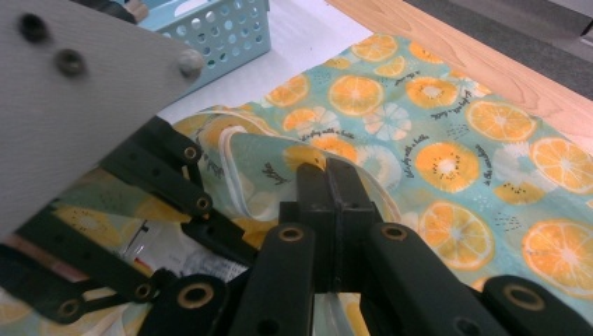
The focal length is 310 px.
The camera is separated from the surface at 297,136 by 28 cm.
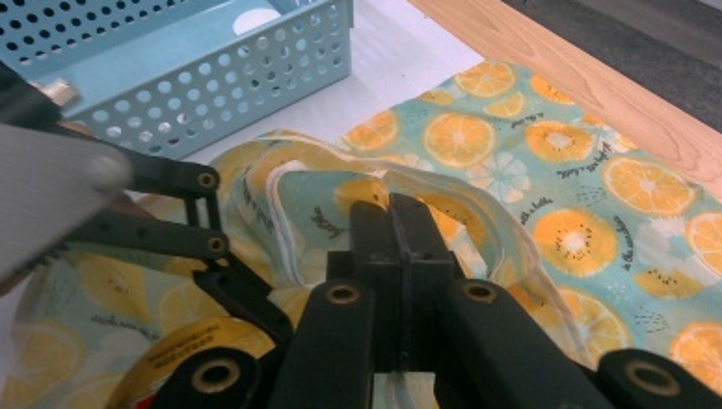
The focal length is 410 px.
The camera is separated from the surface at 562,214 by 27 cm.
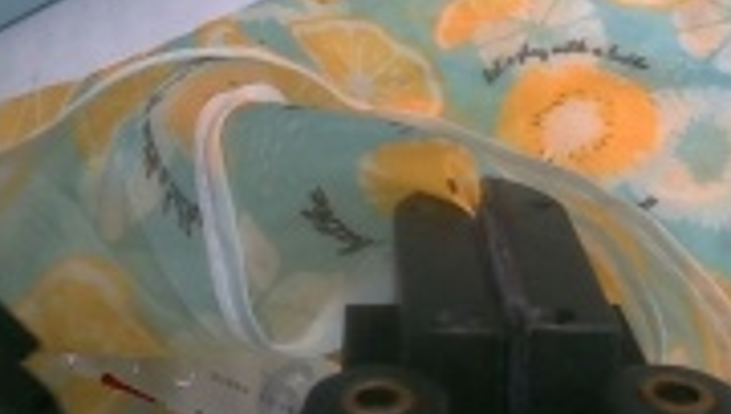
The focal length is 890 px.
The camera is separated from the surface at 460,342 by 8 cm.
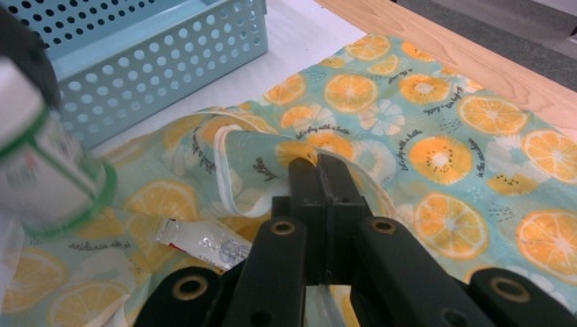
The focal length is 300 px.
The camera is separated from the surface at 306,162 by 12 cm.
